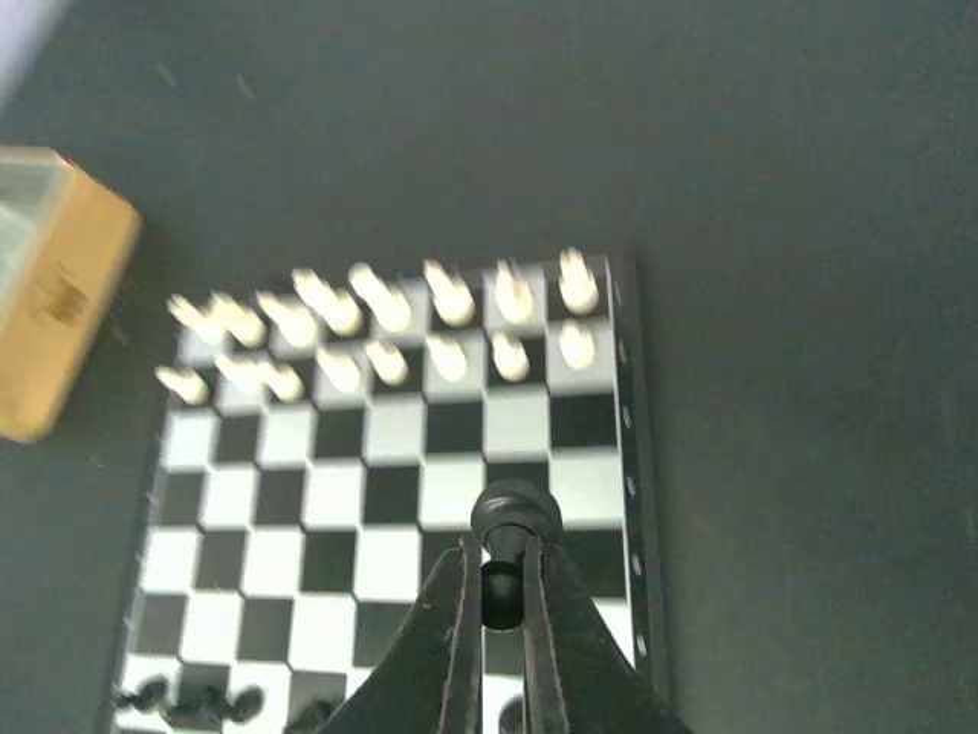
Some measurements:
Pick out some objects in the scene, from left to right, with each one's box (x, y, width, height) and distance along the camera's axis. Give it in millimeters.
- chessboard: [108, 257, 555, 477], 304 mm
- white chess piece: [154, 365, 55, 40], 339 mm
- white chess piece: [168, 295, 58, 51], 349 mm
- white chess piece: [211, 294, 56, 55], 337 mm
- white chess piece: [215, 355, 49, 41], 330 mm
- white chess piece: [257, 292, 62, 57], 330 mm
- white chess piece: [260, 362, 44, 40], 321 mm
- white chess piece: [292, 269, 70, 67], 324 mm
- white chess piece: [316, 347, 45, 46], 314 mm
- white chess piece: [348, 263, 63, 70], 314 mm
- white chess piece: [364, 339, 44, 46], 306 mm
- white chess piece: [423, 260, 52, 66], 307 mm
- white chess piece: [426, 335, 42, 47], 300 mm
- white chess piece: [492, 333, 38, 49], 291 mm
- white chess piece: [495, 260, 38, 64], 293 mm
- white chess piece: [558, 320, 38, 50], 283 mm
- white chess piece: [559, 248, 40, 67], 290 mm

